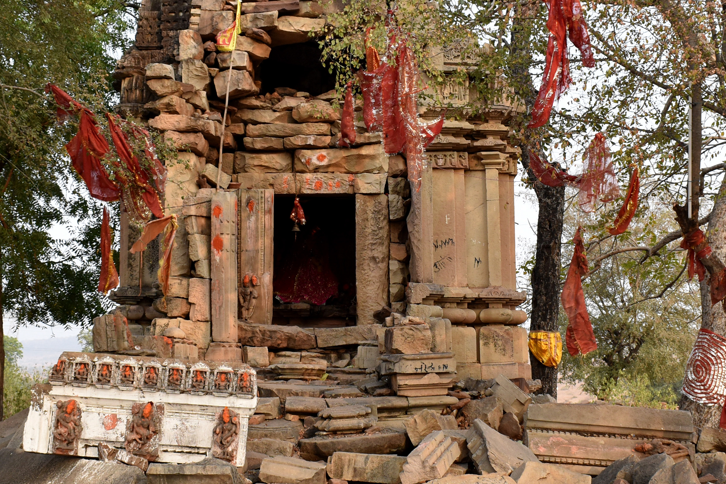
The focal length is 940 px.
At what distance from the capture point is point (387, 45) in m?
10.9

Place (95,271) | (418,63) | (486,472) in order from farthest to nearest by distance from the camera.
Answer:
1. (95,271)
2. (418,63)
3. (486,472)

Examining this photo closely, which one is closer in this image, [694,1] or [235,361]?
[694,1]

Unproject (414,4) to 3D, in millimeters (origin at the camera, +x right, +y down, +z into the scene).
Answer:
(574, -2649, 10448)

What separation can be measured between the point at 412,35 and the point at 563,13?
2.25 meters

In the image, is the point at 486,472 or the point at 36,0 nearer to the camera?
the point at 486,472

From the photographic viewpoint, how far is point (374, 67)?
11.5 m

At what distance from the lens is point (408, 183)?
1230 centimetres

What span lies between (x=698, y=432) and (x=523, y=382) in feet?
8.33

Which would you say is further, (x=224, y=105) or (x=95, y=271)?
(x=95, y=271)

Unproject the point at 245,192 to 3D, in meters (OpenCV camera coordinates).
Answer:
(-1.54, -0.66, 12.34)

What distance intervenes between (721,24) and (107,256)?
25.4 ft

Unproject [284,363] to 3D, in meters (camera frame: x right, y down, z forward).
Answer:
(-0.94, 1.44, 11.20)

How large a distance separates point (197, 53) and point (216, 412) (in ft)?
16.6

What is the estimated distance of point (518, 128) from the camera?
1260cm

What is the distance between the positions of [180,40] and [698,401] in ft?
23.8

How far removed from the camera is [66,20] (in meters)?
12.7

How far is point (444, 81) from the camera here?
11789 mm

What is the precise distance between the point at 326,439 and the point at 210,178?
423 cm

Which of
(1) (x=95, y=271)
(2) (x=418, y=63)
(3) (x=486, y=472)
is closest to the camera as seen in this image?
(3) (x=486, y=472)

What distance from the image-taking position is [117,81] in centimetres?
1285

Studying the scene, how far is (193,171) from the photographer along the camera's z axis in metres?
11.5

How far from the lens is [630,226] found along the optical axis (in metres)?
17.7
